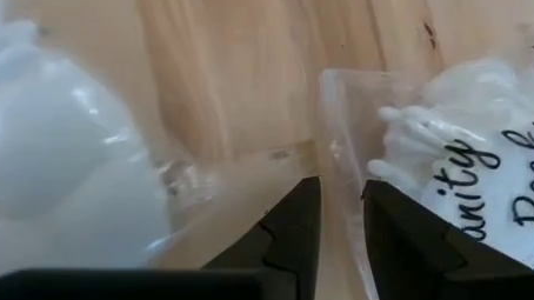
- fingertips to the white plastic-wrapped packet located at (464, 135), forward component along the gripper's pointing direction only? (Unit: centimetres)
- About 1.1 cm.
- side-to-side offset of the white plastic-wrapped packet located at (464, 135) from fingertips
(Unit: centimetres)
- 3.7 cm right.
